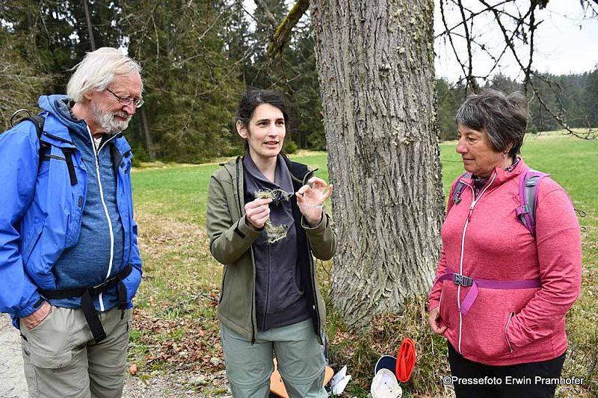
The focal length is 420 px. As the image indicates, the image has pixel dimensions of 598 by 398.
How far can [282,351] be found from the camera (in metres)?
2.30

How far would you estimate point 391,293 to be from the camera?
3.31m

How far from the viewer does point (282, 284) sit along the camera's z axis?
7.30 ft

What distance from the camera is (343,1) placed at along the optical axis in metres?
3.11

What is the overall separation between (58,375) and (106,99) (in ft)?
4.73

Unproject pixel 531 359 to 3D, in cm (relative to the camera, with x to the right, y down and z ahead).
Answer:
(105, 73, 187)

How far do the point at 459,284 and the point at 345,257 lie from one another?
1.51 meters

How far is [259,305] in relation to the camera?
2.21 m

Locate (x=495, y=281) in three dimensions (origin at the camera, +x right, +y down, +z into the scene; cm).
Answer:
(91, 38, 191)

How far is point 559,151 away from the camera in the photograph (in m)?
28.6

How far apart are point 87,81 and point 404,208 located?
2283 mm

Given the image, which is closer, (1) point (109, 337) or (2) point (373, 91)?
(1) point (109, 337)

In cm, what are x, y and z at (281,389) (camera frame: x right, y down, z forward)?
(-12, 135, 294)

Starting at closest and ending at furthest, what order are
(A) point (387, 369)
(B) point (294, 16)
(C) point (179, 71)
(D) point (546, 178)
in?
1. (D) point (546, 178)
2. (A) point (387, 369)
3. (B) point (294, 16)
4. (C) point (179, 71)

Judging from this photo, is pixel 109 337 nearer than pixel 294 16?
Yes

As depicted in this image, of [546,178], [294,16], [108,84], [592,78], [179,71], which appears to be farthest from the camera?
[179,71]

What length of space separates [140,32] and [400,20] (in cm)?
332

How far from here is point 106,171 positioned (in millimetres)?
2291

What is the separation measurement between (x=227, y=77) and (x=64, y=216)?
154 inches

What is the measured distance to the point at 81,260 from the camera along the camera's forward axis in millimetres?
2113

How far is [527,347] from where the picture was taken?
187cm

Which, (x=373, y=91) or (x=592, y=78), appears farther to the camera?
(x=592, y=78)

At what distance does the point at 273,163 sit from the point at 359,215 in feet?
3.97
